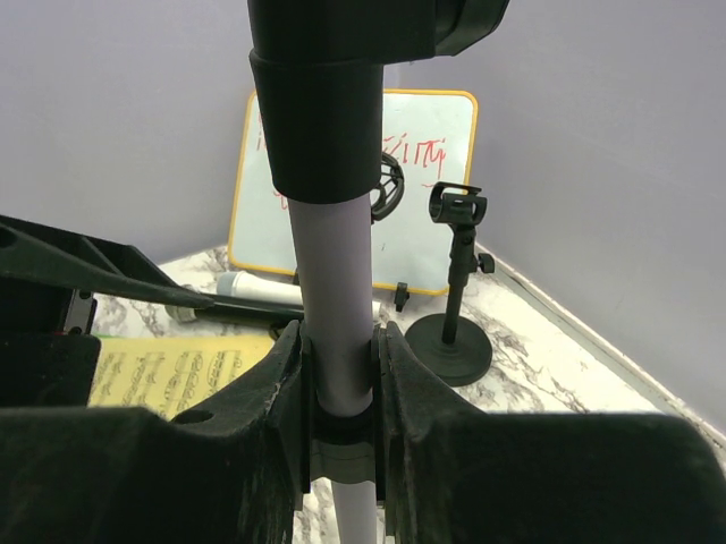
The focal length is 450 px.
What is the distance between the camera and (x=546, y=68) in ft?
1.726

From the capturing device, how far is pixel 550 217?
598 mm

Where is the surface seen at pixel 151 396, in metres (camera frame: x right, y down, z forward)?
(-0.254, 0.143, 0.522)

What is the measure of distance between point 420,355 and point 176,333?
1.076 ft

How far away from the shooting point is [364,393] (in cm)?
12.8

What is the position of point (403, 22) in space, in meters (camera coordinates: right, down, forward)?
(0.006, -0.044, 0.077)

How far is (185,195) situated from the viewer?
0.728 metres

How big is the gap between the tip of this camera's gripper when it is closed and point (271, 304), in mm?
463

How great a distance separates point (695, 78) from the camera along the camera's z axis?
389mm

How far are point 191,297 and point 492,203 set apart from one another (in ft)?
1.934

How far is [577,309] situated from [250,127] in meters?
0.550

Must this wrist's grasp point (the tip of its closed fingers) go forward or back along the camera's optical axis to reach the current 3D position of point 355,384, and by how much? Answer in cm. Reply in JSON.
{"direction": "back", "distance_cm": 2.4}

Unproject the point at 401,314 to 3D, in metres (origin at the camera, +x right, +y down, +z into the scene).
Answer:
(0.048, 0.054, 0.620)

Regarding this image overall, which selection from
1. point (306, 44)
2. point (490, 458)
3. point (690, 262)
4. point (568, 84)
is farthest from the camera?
point (568, 84)

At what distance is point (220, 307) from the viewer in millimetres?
590

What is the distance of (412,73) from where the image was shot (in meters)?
0.766

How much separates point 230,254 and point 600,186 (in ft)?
1.691

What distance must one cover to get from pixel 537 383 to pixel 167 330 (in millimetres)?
485

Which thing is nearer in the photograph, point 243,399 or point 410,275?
point 243,399

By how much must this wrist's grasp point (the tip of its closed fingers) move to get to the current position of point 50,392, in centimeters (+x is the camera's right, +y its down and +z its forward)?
(-14.4, 3.6, 6.0)

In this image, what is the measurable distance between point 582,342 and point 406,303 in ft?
0.780

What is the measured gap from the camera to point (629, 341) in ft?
1.814

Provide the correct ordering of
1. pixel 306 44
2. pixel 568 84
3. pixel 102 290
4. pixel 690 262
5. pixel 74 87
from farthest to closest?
pixel 74 87 → pixel 568 84 → pixel 690 262 → pixel 102 290 → pixel 306 44

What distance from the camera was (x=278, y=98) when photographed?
81 millimetres

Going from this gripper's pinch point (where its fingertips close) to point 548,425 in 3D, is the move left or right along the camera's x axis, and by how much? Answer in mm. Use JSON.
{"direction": "right", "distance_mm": 20}

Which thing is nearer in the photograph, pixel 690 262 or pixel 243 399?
pixel 243 399

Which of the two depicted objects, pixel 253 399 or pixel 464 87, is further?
pixel 464 87
